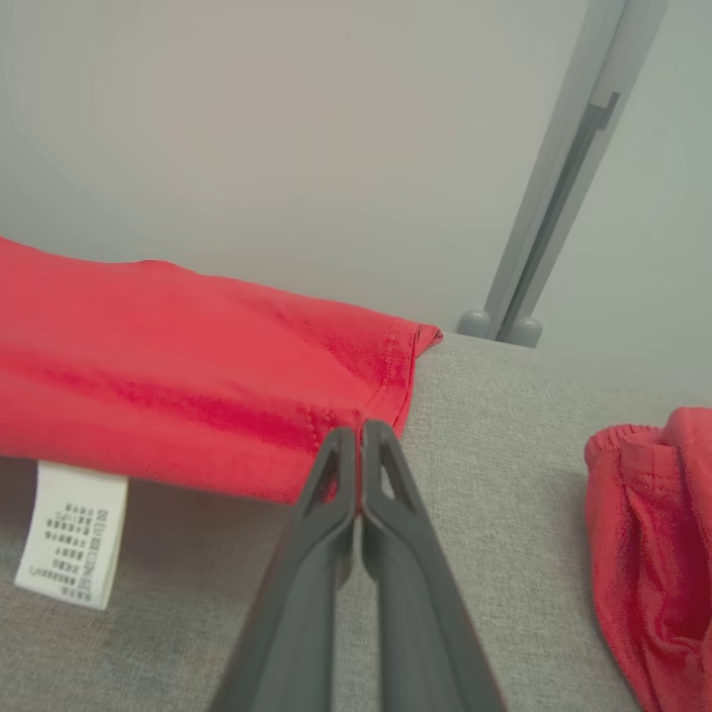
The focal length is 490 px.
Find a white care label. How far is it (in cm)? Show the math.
Pixel: (81, 495)
Edges: (60, 599), (86, 470)
Size in the image = √((86 − 60)² + (599 − 470)²) = 132 px
Real size ≈ 3.1 cm
Distance from the camera = focal length × real size / size in the image = 490 × 3.1 / 132 = 11.5 cm
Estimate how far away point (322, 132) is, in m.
0.532
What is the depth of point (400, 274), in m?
0.628
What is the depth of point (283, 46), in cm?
48.6
